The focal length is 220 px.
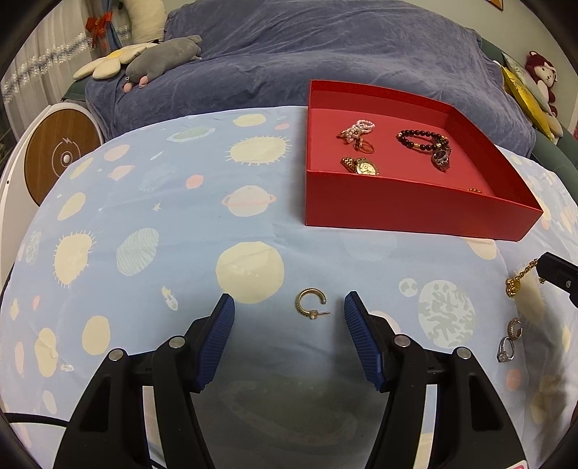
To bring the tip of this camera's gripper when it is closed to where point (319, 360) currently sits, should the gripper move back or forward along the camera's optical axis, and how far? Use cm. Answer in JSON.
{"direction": "back", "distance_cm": 2.2}

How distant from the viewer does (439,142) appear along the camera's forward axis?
0.23 metres

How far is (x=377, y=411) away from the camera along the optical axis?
0.09 m

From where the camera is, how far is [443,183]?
0.20m

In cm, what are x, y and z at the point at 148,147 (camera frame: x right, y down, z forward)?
(-21.0, -14.1, 26.1)

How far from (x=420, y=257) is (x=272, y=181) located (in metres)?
0.14

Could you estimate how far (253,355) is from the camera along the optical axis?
11.0 centimetres

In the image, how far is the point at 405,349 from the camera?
0.07m

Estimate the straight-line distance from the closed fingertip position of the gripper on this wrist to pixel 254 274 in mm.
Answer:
29

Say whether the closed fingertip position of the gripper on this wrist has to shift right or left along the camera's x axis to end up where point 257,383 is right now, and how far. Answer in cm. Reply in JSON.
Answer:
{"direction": "left", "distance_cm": 1.8}

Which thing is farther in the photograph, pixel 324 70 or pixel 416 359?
pixel 324 70

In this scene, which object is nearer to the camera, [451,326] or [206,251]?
[451,326]

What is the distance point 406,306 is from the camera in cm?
12.3

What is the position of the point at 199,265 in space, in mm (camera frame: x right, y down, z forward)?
(-63, 16, 146)

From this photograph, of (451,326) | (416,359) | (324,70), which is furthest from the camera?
(324,70)

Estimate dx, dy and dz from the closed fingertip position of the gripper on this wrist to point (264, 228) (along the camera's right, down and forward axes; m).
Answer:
(-0.019, -0.045, 0.032)

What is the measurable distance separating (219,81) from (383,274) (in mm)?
831

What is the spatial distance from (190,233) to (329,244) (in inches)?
4.15

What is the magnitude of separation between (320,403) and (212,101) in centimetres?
88.1

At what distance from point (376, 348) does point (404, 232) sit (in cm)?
11.1

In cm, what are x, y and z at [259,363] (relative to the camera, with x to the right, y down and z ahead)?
(-1.7, 6.5, 10.8)

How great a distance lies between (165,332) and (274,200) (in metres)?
0.13

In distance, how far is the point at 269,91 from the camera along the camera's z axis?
0.65 meters

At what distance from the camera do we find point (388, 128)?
26.0 centimetres

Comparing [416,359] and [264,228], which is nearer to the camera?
[416,359]

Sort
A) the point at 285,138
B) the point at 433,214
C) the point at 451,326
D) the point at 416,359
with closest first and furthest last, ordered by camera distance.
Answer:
the point at 416,359, the point at 451,326, the point at 433,214, the point at 285,138

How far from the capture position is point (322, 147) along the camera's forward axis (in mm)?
227
